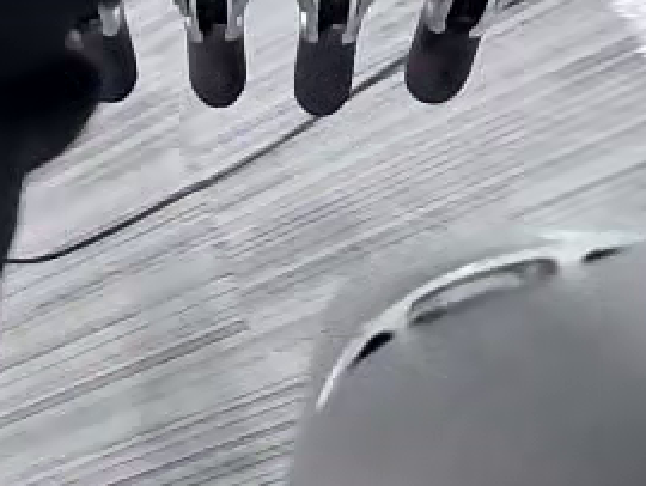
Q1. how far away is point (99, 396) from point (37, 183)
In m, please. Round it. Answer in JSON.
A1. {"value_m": 0.22}

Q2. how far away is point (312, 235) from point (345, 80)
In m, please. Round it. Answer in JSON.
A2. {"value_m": 0.46}

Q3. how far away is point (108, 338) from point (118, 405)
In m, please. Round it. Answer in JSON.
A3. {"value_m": 0.06}

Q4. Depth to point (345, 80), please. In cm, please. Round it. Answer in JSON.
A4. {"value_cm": 18}

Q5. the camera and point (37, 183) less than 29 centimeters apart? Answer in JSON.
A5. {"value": false}

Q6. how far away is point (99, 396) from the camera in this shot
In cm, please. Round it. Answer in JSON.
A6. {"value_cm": 65}

